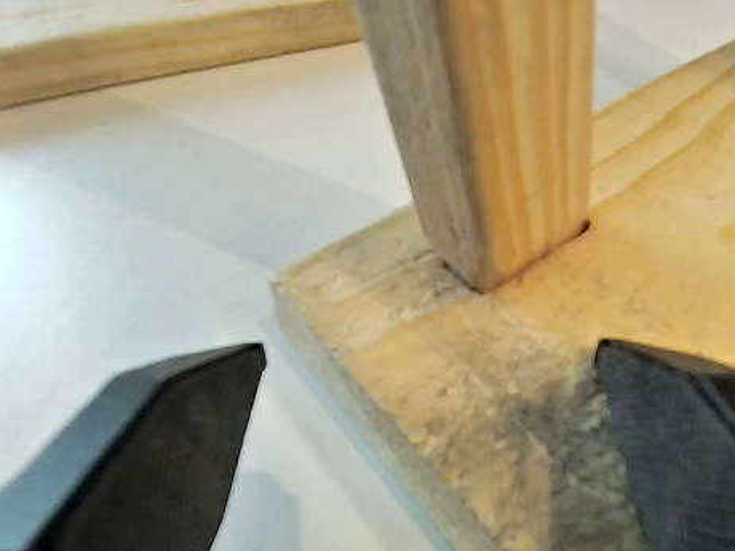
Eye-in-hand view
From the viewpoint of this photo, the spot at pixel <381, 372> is 4.0 in away.
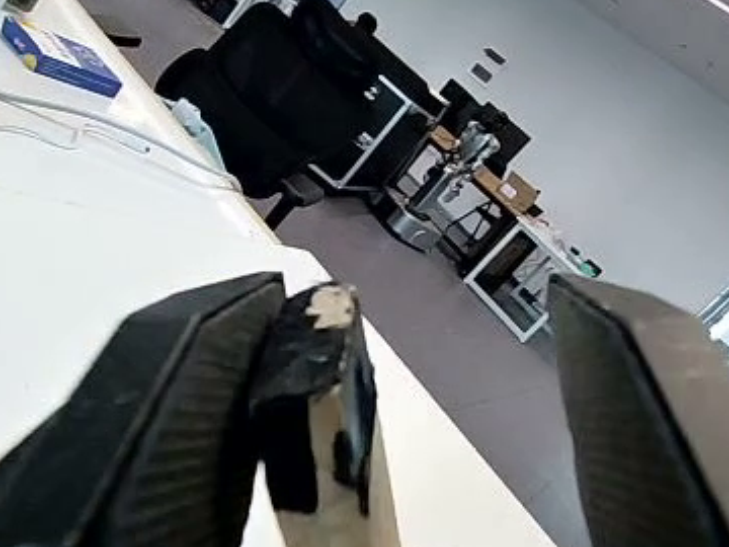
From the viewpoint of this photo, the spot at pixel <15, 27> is 26.3 in away.
